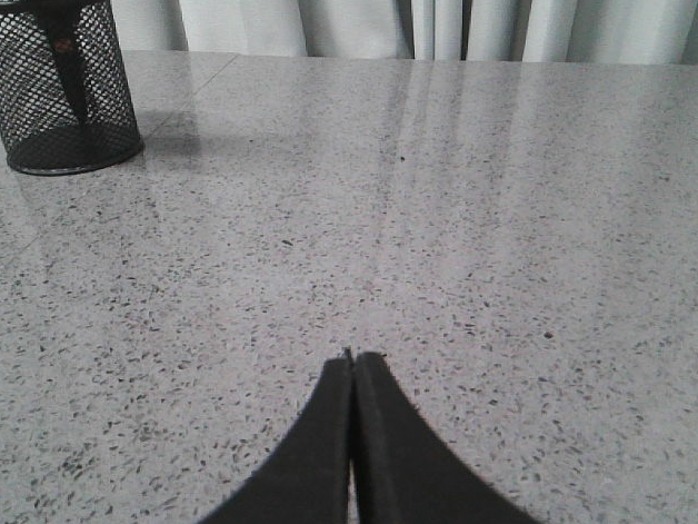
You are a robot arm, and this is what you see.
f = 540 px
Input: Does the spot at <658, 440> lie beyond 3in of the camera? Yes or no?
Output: yes
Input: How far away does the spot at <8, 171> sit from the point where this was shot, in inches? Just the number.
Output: 13.2
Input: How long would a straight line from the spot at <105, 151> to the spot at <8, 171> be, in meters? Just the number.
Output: 0.059
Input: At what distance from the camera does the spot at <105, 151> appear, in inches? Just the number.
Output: 13.3
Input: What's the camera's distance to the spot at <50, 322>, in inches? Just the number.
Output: 8.7
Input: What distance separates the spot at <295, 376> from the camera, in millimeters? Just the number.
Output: 195
